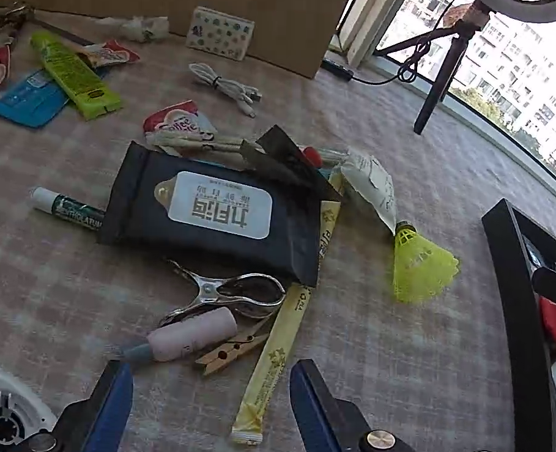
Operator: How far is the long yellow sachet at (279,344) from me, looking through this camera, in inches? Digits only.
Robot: 9.1
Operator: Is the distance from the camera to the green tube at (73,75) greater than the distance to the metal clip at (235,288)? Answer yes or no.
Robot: Yes.
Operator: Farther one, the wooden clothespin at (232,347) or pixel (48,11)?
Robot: pixel (48,11)
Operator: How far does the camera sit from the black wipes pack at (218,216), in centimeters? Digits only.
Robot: 24.3
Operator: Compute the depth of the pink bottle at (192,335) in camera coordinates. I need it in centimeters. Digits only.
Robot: 20.8
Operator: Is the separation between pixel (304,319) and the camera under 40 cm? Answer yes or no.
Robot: Yes.
